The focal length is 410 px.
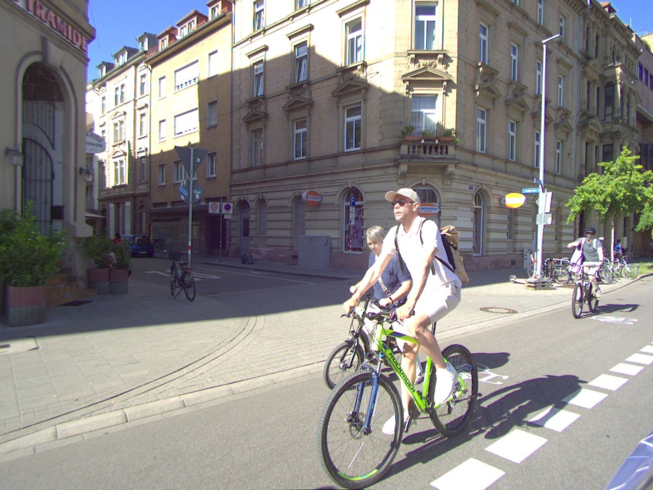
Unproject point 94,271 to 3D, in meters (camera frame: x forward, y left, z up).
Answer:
(9.93, 5.69, -0.63)

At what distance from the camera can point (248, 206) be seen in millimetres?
24573

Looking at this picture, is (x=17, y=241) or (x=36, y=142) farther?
(x=36, y=142)

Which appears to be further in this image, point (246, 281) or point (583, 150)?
point (583, 150)

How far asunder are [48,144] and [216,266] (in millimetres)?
11482

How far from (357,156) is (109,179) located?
28378 millimetres

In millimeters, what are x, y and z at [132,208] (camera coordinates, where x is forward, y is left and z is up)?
(33832, 16219, 2945)

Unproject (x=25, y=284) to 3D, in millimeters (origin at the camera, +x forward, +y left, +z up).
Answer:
(6619, 4897, -614)

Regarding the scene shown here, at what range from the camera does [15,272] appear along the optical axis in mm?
6760

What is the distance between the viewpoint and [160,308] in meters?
8.38

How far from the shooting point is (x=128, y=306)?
8.40 metres

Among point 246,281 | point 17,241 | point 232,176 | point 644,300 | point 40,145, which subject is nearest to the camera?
point 17,241

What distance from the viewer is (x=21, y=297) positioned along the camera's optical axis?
258 inches

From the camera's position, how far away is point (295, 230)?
21717mm

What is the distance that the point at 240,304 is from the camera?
31.1 ft

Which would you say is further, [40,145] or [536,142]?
[536,142]

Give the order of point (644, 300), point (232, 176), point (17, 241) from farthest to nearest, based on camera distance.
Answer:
point (232, 176), point (644, 300), point (17, 241)

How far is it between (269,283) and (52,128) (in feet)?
23.4

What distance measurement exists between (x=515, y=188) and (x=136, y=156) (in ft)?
95.2

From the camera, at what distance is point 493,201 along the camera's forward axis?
63.0 ft

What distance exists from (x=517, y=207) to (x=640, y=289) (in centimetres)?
854

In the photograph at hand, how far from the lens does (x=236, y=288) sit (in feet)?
40.4

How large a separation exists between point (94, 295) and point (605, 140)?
32152 mm
